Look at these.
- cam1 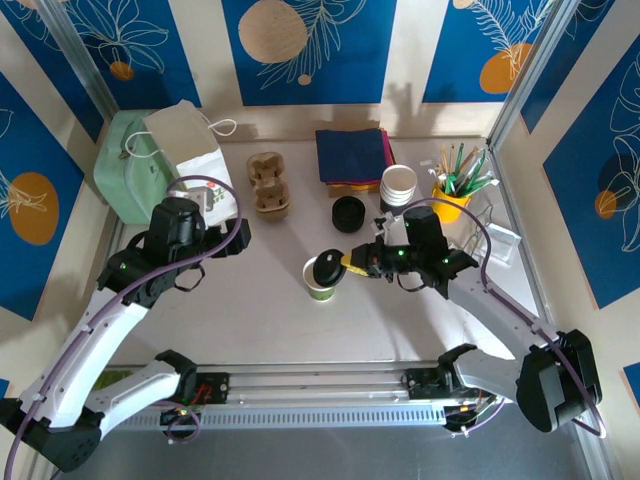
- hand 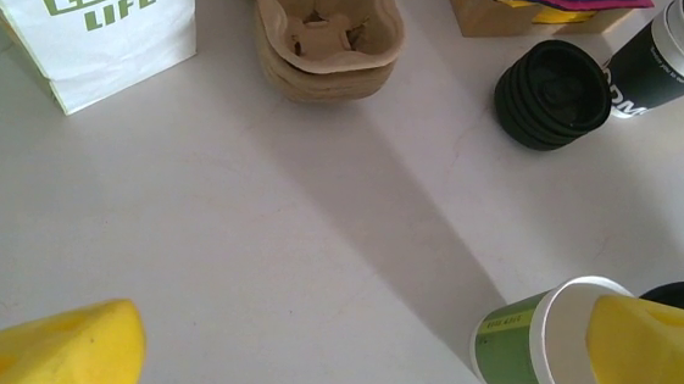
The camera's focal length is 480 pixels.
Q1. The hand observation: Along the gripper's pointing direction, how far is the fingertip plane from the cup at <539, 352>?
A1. about 13 centimeters

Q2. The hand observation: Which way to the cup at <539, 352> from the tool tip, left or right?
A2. right

